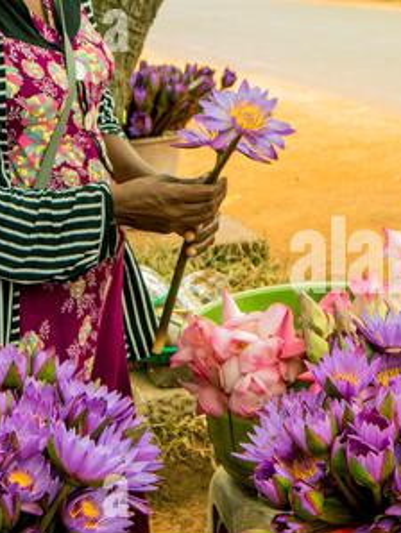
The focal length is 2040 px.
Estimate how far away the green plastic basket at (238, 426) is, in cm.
244.8
